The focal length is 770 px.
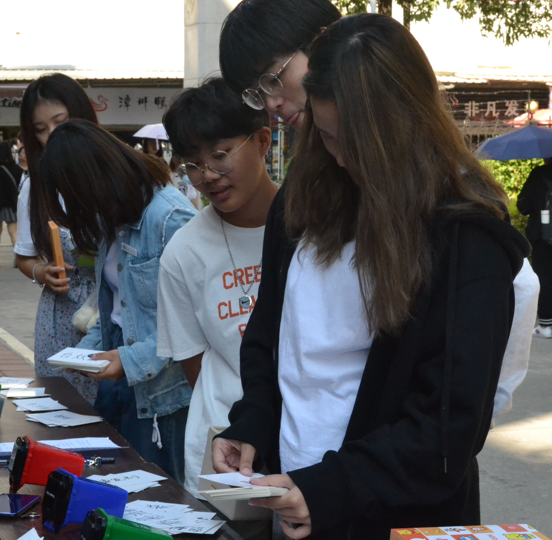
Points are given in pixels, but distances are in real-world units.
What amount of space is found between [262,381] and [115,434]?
0.86 meters

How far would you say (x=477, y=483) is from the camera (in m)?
1.48

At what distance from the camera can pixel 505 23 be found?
9.98m

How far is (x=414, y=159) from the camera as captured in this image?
4.34ft

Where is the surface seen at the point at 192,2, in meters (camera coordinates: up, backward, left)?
(2.44, -7.01, 0.77)

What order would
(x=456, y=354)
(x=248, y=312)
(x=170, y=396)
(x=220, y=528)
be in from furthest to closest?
(x=170, y=396) > (x=248, y=312) > (x=220, y=528) > (x=456, y=354)

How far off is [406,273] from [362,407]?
10.1 inches

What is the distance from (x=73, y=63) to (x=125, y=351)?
15.5 metres

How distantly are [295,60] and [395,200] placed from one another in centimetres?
72

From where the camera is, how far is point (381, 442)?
129 centimetres

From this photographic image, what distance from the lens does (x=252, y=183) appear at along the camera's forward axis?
211cm

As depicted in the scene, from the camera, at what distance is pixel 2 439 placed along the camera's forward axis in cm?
223

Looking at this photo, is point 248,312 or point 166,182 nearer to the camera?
point 248,312

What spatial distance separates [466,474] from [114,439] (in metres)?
1.17

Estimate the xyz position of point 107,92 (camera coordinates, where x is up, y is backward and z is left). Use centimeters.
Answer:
(373, -1614, 354)

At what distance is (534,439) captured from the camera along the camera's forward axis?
15.1ft

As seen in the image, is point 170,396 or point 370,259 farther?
point 170,396

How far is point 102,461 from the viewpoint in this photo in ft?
6.68

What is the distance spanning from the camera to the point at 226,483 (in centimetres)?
135

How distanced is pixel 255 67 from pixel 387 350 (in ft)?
2.94

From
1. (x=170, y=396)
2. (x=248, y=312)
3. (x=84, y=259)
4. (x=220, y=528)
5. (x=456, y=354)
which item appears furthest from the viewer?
(x=84, y=259)

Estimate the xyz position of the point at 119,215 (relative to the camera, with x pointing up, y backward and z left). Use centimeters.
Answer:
(17, -247, 50)

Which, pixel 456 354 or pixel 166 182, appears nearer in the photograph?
pixel 456 354
